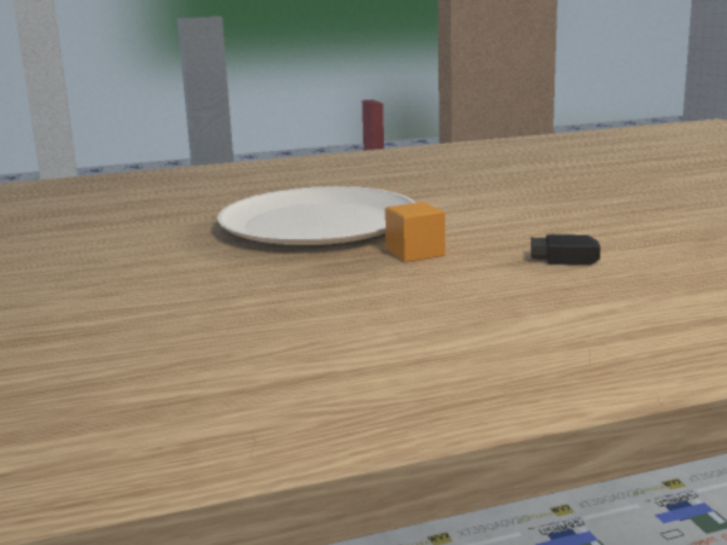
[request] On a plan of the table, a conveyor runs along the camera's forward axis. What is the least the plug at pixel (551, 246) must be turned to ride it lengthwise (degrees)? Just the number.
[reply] 80
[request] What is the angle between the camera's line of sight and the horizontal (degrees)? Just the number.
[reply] 20
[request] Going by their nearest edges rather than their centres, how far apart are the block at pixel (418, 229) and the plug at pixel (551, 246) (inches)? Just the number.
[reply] 2.2
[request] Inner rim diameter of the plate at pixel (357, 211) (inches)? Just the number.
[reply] 5.8
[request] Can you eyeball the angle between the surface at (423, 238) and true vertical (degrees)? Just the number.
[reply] 0
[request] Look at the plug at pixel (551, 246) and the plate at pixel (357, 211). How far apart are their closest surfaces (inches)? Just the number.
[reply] 3.6
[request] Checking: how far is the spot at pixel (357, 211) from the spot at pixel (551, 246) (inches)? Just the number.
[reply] 7.1
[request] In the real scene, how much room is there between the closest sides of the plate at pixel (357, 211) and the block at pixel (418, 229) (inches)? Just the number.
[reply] 0.3
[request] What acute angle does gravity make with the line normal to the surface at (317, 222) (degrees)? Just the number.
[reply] 0
